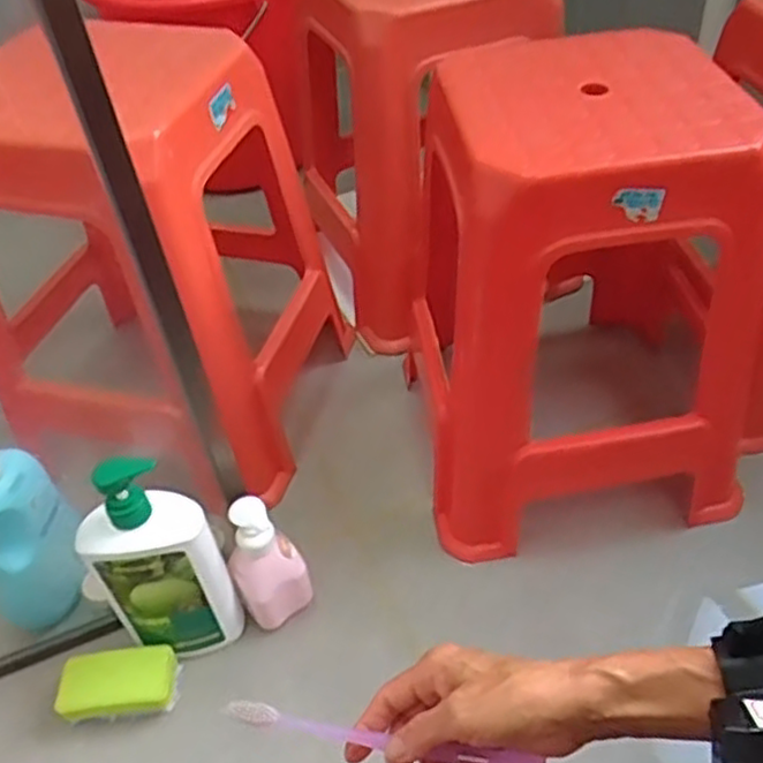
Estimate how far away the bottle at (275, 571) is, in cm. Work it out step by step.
Edge pixels: (234, 501), (291, 617)
Real span across the line of sight ≈ 13.3 cm
Apparent span = √((291 − 234)² + (617 − 501)²) = 129 px
Focal length ≈ 780 px
Depth = focal length × real span / apparent span = 780 × 13.3 / 129 = 80.4 cm
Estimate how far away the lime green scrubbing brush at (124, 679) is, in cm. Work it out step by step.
Edge pixels: (56, 691), (178, 677)
Real span across the line of sight ≈ 12.0 cm
Apparent span = √((178 − 56)² + (691 − 677)²) = 123 px
Depth = focal length × real span / apparent span = 780 × 12.0 / 123 = 76.1 cm
